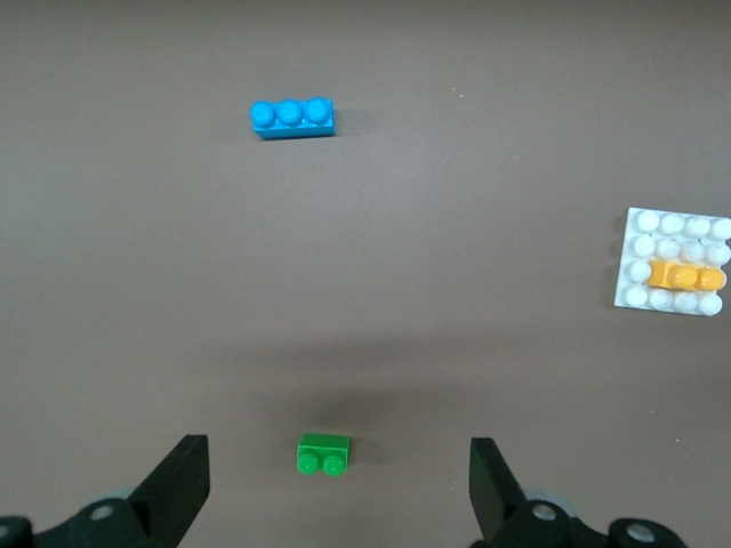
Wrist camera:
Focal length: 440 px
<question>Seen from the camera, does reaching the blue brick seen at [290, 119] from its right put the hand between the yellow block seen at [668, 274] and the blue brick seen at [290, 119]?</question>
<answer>Yes</answer>
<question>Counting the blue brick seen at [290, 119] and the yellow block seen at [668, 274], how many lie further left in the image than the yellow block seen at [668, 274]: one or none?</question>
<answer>One</answer>
